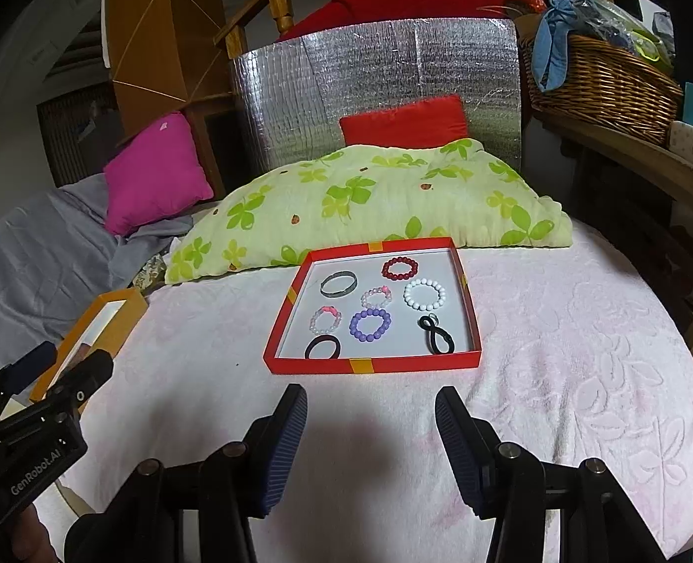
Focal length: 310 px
What's the camera's distance to the pink-covered bed @ (x=561, y=383)?
27.8 cm

Distance between the pink-covered bed @ (x=561, y=383) and the shallow red cardboard tray @ (x=467, y=298) please
17.3 cm

Depth check: which is nearer the camera, the point at (x=211, y=466) or the shallow red cardboard tray @ (x=467, y=298)?
The point at (x=211, y=466)

Hey, which is nearer the camera, the point at (x=225, y=271) or the figure eight @ (x=437, y=337)?
The figure eight @ (x=437, y=337)

Hey, which is nearer the camera, the point at (x=225, y=240) or the point at (x=430, y=208)?
The point at (x=430, y=208)

What's the camera depth reading for the point at (x=503, y=461)?
6.4 cm

Pick the farther one: the point at (x=372, y=434) or the point at (x=169, y=101).
The point at (x=169, y=101)

